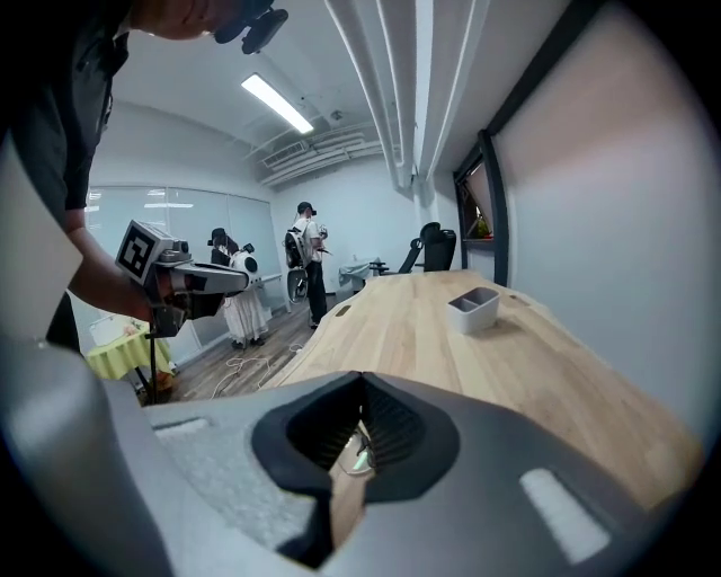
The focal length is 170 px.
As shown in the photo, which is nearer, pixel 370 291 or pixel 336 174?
pixel 370 291

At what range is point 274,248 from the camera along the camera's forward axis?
3.654 m

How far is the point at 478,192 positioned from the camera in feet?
4.977

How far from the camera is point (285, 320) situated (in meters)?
2.880

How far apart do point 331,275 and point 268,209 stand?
7.168 feet

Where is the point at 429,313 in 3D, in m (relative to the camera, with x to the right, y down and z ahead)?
(0.224, 0.087, 0.532)

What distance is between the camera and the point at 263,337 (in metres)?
2.280

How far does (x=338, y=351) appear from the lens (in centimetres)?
40.6

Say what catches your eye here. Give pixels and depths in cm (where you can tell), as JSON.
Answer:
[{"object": "small grey tray", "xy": [474, 307], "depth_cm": 39.3}, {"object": "glasses", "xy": [358, 455]}]

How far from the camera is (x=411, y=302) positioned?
66.0 cm

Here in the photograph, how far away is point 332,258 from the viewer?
3.641 meters

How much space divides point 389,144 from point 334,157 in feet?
6.077

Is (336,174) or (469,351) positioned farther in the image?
(336,174)

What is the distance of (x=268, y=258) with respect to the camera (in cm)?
347.3

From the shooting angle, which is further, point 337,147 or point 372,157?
point 372,157

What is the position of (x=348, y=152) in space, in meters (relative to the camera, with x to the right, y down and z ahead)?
(-0.246, -2.551, 2.708)

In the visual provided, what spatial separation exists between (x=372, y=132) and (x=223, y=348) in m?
4.396

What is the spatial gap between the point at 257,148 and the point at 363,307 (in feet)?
12.212
